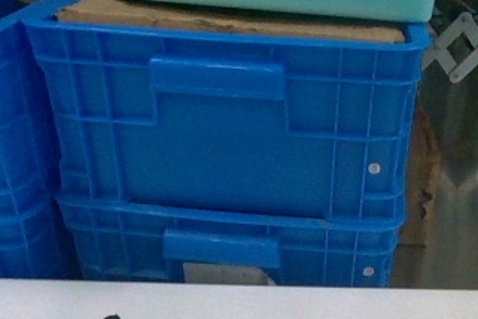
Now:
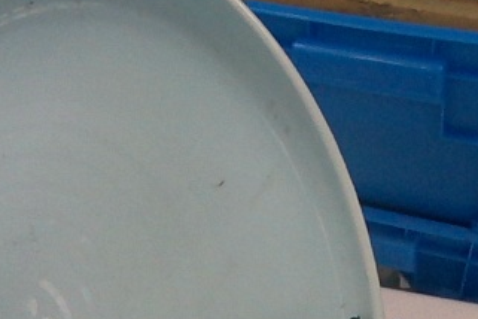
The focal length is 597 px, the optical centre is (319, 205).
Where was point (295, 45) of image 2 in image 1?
[152, 60]
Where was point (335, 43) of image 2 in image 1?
[188, 56]
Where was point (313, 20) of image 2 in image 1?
[166, 36]
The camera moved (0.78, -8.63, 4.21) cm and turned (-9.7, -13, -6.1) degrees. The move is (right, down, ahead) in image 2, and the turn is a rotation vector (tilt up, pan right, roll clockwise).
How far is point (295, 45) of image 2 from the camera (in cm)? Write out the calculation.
Match in image 1: (152, 60)
Lens distortion: small
With the camera's turn undone = (152, 60) rotated by (9.7, 13, 6.1) degrees = (308, -56)
Disparity in y = -56 - 45 = -101 px
Pixels from centre = -56 - 205 = -261 px
Depth = (focal length × move down - pixels from centre × move ahead) / disparity = (597 × (-8.63) - (-261) × 4.21) / (-101) = (-5152.11 - (-1098.81)) / (-101) = -4053.3 / (-101) = 40.1 cm
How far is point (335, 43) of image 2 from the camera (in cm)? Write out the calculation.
Match in image 1: (188, 56)
Lens distortion: small
With the camera's turn undone = (188, 56) rotated by (9.7, 13, 6.1) degrees = (345, -60)
Disparity in y = -60 - 43 = -103 px
Pixels from centre = -60 - 205 = -265 px
Depth = (focal length × move down - pixels from centre × move ahead) / disparity = (597 × (-8.63) - (-265) × 4.21) / (-103) = (-5152.11 - (-1115.65)) / (-103) = -4036.46 / (-103) = 39.2 cm
